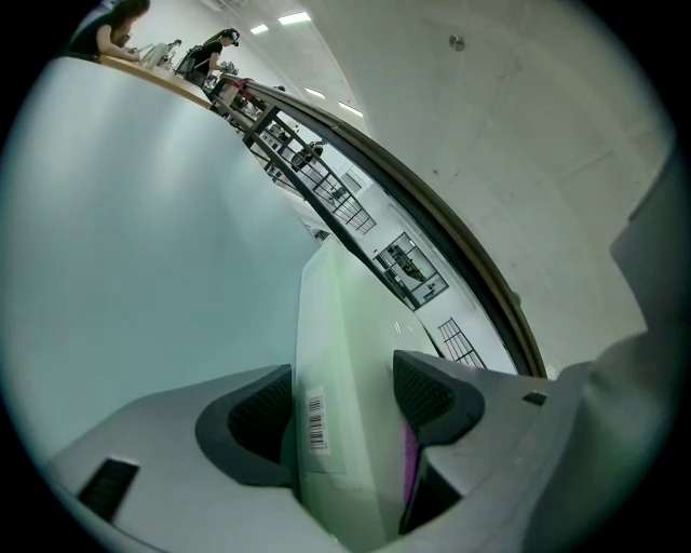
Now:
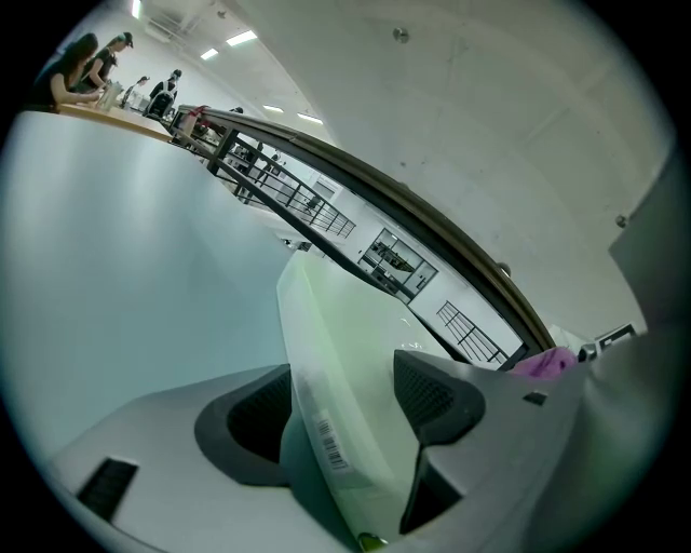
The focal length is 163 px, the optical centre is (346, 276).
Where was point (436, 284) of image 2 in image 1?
[444, 299]
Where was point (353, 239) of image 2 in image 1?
[371, 237]
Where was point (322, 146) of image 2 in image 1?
[362, 138]
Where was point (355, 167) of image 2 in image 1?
[394, 168]
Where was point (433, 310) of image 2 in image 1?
[436, 324]
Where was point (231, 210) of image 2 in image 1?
[261, 186]
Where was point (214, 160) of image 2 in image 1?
[250, 134]
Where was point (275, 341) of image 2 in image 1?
[289, 332]
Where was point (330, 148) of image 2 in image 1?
[370, 142]
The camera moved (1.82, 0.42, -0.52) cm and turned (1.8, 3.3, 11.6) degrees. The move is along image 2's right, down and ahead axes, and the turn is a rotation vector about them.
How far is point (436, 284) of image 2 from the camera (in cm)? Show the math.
Same point in image 1: (444, 299)
Lens distortion: too large to triangulate
Estimated depth: about 582.7 cm
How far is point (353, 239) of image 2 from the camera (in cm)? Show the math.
Same point in image 1: (371, 237)
Lens distortion: small
Without the rotation = (371, 237) rotated by (-1.8, -3.3, -11.6) degrees = (354, 239)
Parallax in x = 354 - 353 = 1 px, too small to triangulate
Estimated depth: about 693.3 cm
